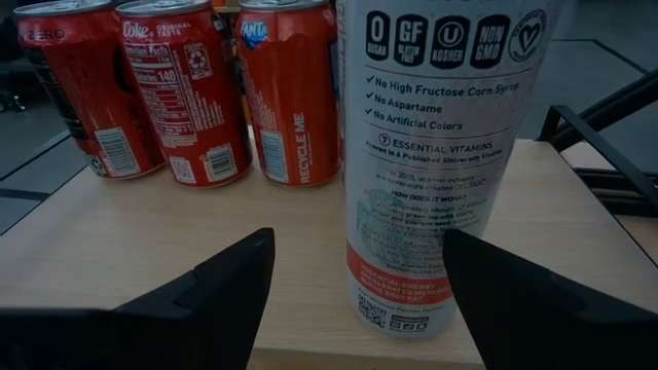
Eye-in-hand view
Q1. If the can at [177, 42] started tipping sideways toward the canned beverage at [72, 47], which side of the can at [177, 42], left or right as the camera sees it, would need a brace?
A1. left

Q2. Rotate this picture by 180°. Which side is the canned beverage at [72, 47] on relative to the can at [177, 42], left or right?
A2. right

